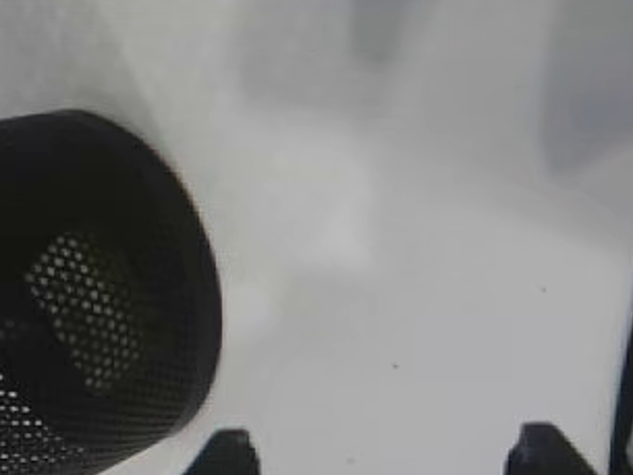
> How much distance separates the camera from point 515,380? Roughly is fine. Spell it out.
eighteen centimetres
> hey which is further back, point 218,457 or point 374,351
point 374,351
> Of point 156,229 and point 565,121, which has the smaller depth?
point 565,121
